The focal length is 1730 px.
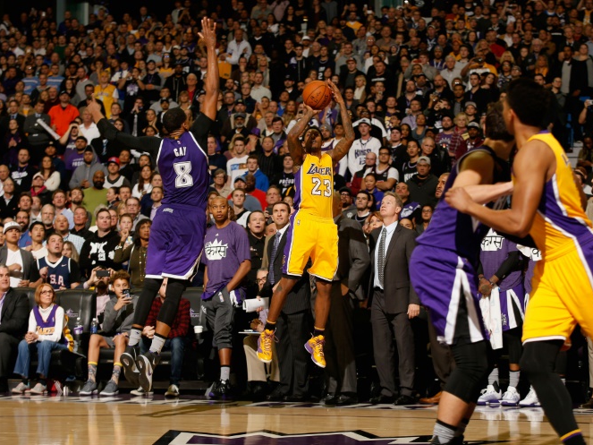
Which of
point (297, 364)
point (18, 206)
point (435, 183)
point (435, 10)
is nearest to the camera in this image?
point (297, 364)

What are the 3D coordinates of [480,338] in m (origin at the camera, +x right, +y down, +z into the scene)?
(0.98, 0.62, 9.21)

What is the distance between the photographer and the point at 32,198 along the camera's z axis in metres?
27.8

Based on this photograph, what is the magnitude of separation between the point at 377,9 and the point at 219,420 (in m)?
26.7

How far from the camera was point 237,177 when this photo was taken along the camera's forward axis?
1035 inches

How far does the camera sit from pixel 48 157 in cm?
3028

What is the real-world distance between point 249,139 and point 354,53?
5435 mm

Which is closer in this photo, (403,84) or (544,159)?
(544,159)

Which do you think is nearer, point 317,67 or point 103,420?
point 103,420

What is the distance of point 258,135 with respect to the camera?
96.2 ft

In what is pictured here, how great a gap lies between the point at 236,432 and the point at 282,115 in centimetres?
1880

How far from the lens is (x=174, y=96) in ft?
111

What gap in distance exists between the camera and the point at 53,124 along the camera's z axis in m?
33.2

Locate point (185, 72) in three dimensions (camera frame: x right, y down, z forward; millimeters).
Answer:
(-2198, -2978, 34377)

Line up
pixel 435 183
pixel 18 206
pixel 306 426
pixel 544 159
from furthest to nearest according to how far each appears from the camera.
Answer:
pixel 18 206
pixel 435 183
pixel 306 426
pixel 544 159

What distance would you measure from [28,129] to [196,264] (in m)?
18.4

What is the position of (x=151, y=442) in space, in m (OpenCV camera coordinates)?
(-0.93, 1.41, 11.08)

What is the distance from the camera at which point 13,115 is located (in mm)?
33067

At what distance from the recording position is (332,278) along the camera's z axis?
55.5 ft

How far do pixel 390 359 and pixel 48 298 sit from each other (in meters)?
4.57

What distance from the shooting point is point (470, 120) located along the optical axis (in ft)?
85.4

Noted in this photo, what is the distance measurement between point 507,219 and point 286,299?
9642 mm

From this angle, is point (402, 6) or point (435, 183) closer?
point (435, 183)
